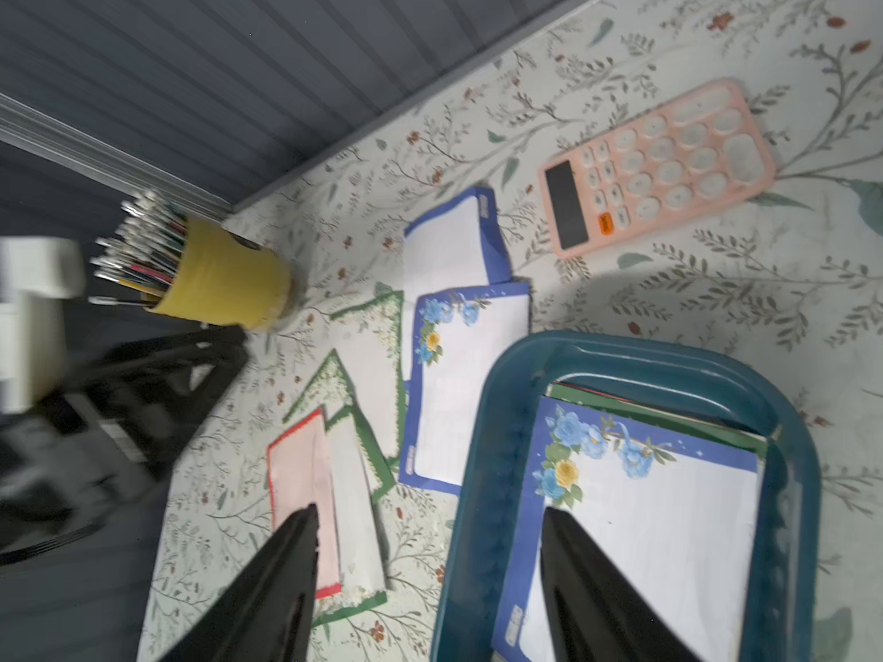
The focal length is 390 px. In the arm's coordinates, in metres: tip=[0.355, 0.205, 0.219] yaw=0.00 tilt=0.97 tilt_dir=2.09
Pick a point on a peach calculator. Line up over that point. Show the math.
Peach calculator: at (685, 161)
Spot straight below the gripper: (619, 487)
Error right in the picture ≈ 0.073 m
Error up in the picture ≈ 0.197 m
Picture right, in the arm's axes = (cos(yaw), sin(yaw)) = (cos(0.00), sin(0.00)) = (1.000, 0.000)
Picture up, in the arm's axes = (-sin(yaw), cos(yaw)) = (0.000, 1.000)
Move = error right * picture right + error up * picture up = 0.073 * (1.000, 0.000) + 0.197 * (0.000, 1.000) = (0.073, 0.197) m
New position = tip + move = (0.355, 0.205) + (0.073, 0.197) = (0.428, 0.402) m
Distance to move = sqrt(0.073^2 + 0.197^2) = 0.210 m
Lined up before the move (within 0.02 m)? 0.210 >= 0.02, so no
